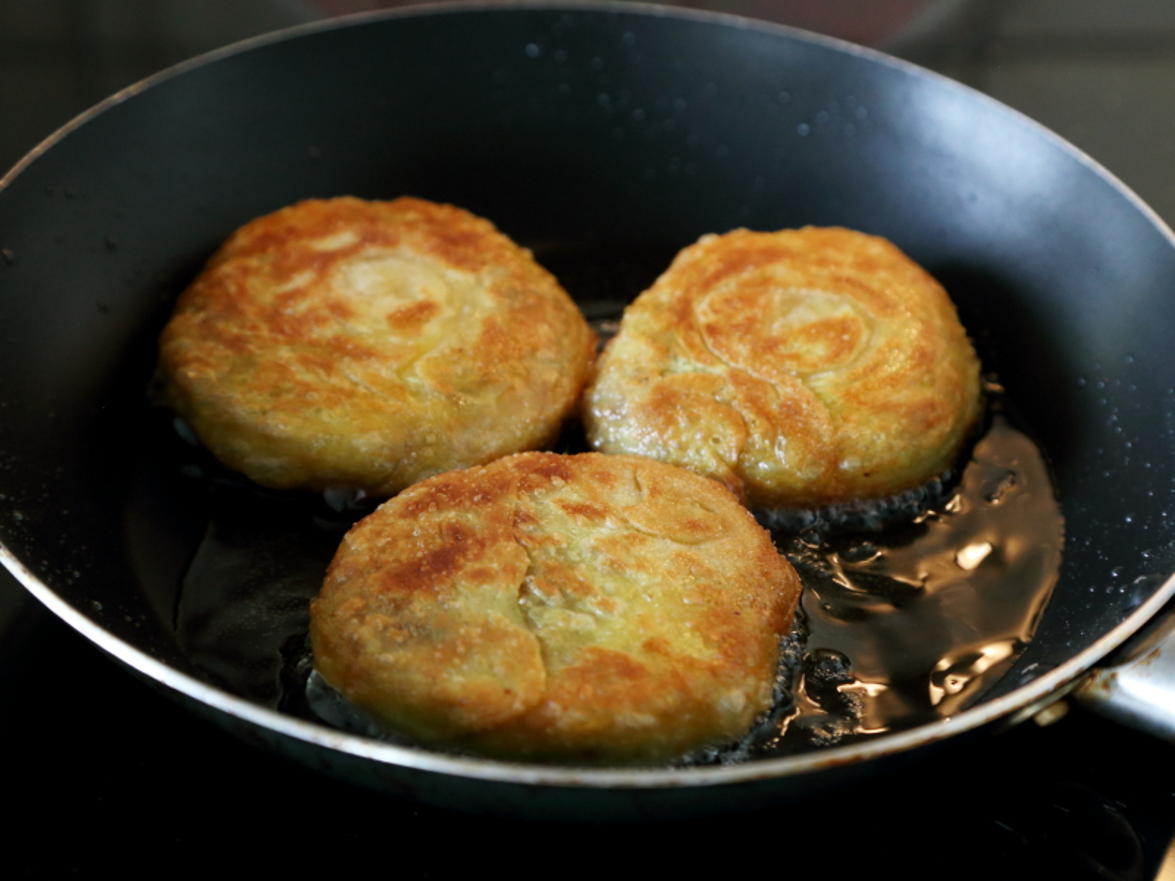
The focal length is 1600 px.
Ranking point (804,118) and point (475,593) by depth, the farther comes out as point (804,118).
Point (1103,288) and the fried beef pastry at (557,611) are 18.4 centimeters apart.
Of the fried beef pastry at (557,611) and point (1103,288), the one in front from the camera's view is the fried beef pastry at (557,611).
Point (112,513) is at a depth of 38.5 centimeters.
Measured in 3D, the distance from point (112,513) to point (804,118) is 23.6 centimeters.
